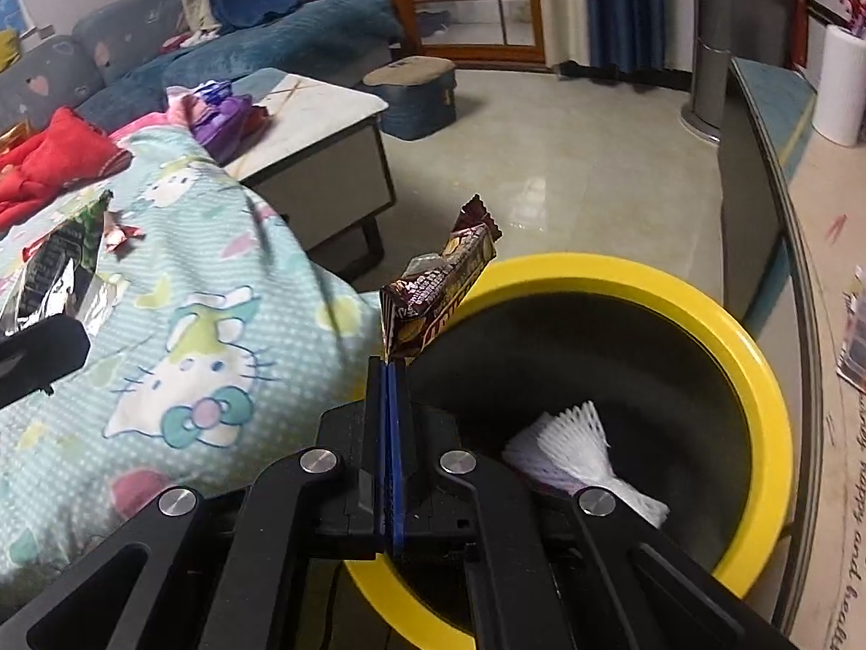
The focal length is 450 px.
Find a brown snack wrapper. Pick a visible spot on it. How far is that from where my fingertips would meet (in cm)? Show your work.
Where the fingertips would meet: at (388, 385), depth ≈ 12.9 cm
Brown snack wrapper: at (440, 287), depth ≈ 13.8 cm
Ahead = object depth - fingertip depth = 13.8 - 12.9 = 0.9 cm
Right of the fingertips ≈ 1.6 cm
Down from the fingertips ≈ -2.9 cm
Straight-line distance = √(ahead² + right² + down²) = √(0.9² + 1.6² + (-2.9)²) = 3.4 cm
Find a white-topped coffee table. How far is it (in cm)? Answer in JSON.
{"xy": [316, 126], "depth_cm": 83.8}
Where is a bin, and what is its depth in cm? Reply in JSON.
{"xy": [754, 367], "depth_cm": 19.6}
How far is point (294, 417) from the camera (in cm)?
21.0
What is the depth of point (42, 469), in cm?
18.2
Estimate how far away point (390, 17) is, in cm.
209.8
